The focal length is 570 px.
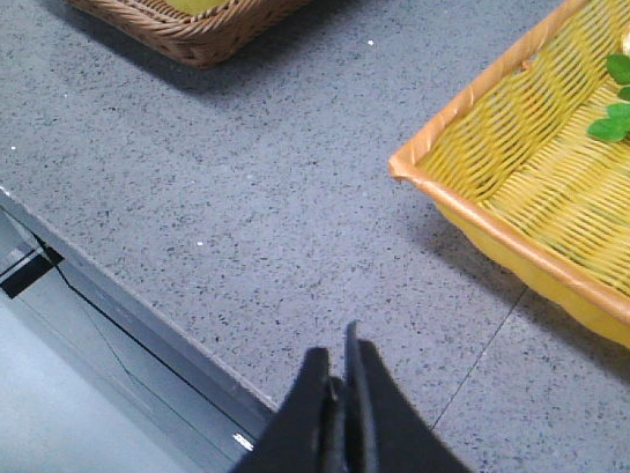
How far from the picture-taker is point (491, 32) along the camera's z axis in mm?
494

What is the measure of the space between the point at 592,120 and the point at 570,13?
0.08 meters

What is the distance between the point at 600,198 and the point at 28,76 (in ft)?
1.42

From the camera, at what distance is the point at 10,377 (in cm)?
116.7

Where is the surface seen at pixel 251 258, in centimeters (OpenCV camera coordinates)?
(-3.9, 1.4, 35.4)

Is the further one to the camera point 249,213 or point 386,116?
point 386,116

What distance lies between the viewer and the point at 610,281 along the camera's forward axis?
33.2cm

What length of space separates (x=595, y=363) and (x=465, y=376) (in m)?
0.07

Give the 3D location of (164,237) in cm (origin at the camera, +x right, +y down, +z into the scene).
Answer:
(-9.5, 0.1, 36.4)

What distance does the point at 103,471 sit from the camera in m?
1.05

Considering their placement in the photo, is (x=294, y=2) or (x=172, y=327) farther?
(x=294, y=2)

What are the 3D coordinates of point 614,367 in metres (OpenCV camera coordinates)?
(0.164, 0.072, 0.310)

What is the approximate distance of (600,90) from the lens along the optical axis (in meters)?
0.43

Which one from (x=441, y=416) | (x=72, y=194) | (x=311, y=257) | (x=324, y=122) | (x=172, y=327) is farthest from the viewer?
(x=324, y=122)

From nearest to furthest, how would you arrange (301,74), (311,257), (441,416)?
(441,416)
(311,257)
(301,74)

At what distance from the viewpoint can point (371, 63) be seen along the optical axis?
469 millimetres

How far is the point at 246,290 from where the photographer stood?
34.1cm

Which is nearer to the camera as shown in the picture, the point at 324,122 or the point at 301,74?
the point at 324,122

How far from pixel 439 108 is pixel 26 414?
3.420 feet

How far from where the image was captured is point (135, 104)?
43.8 cm

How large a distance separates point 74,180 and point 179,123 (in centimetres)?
8.5

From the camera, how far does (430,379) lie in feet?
1.01

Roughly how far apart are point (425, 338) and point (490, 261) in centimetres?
6.9
